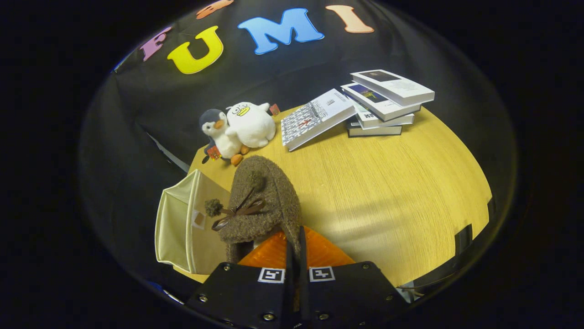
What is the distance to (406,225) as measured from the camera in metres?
0.23

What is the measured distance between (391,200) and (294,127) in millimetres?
363

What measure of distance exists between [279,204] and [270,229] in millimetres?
28

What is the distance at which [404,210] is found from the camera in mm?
246

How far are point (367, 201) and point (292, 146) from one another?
277 millimetres

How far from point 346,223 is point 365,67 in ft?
2.70

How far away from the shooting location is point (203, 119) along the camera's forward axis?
40.4cm

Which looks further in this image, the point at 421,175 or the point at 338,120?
the point at 338,120

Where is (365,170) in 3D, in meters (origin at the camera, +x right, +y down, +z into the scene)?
(0.169, 0.001, 0.340)

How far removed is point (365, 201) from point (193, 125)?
950 mm

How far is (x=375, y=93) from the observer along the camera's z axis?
35.6cm

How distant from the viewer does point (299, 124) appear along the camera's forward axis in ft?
1.47

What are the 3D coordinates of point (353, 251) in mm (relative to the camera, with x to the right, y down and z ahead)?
(115, 185, 242)

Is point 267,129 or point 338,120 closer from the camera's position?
point 338,120

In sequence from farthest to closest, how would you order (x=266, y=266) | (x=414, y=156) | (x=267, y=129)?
(x=267, y=129)
(x=414, y=156)
(x=266, y=266)

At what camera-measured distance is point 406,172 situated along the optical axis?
292 millimetres

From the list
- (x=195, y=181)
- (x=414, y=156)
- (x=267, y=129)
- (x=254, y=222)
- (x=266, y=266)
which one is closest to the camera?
(x=266, y=266)

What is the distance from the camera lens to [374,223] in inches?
10.25

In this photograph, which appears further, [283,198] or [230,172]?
[230,172]

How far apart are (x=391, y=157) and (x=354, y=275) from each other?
1.185 feet

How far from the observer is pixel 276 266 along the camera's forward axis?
78mm

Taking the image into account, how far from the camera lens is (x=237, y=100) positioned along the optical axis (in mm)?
656

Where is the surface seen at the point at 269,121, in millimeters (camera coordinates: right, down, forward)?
(-95, -199, 499)
